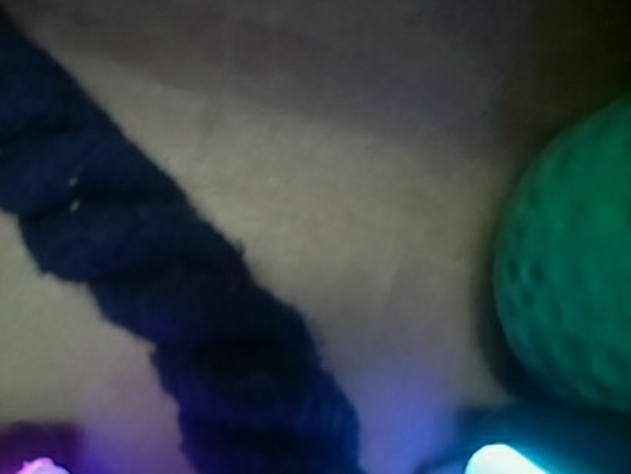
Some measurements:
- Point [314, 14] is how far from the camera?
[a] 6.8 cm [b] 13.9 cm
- a
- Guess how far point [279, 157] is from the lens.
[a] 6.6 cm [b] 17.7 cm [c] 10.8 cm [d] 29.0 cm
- a
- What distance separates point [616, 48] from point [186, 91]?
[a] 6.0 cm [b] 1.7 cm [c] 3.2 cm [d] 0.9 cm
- a
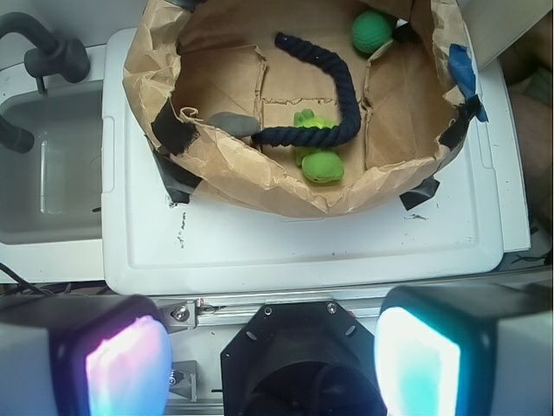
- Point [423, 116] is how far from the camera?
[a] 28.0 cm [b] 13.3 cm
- a
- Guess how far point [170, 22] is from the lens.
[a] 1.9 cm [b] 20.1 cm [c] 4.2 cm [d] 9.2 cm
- b
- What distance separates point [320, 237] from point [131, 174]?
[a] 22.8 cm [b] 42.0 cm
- a
